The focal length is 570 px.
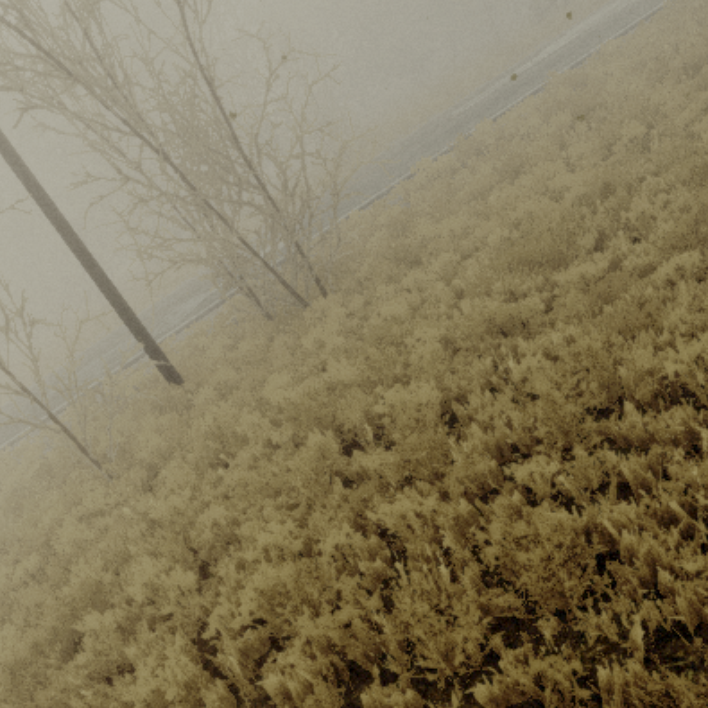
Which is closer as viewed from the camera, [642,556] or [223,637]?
[642,556]

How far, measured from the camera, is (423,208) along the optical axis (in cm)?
1423

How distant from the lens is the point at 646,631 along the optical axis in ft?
12.7

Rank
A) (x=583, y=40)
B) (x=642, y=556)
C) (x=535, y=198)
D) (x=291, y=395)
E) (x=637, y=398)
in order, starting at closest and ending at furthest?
(x=642, y=556) < (x=637, y=398) < (x=291, y=395) < (x=535, y=198) < (x=583, y=40)

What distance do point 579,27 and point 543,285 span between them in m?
21.5

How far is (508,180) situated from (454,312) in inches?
220

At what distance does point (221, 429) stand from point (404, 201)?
390 inches

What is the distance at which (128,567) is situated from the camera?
6739 mm

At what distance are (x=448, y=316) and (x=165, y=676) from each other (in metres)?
6.05

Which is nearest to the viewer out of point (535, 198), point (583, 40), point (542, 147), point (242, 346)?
point (535, 198)

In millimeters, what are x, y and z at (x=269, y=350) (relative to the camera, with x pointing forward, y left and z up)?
(10504, 1611, 55)

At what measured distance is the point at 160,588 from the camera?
6.03 meters

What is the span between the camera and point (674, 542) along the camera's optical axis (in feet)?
13.5

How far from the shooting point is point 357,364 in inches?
334

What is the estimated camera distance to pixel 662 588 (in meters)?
3.97

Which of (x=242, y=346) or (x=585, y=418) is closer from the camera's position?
(x=585, y=418)

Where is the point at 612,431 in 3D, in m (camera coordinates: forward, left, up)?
(5.28, -2.16, -0.67)

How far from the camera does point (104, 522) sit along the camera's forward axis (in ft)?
26.6

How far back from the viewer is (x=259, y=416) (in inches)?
332

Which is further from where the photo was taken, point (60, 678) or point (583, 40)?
point (583, 40)

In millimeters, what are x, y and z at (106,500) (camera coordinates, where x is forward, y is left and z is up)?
(8441, 3890, -2307)
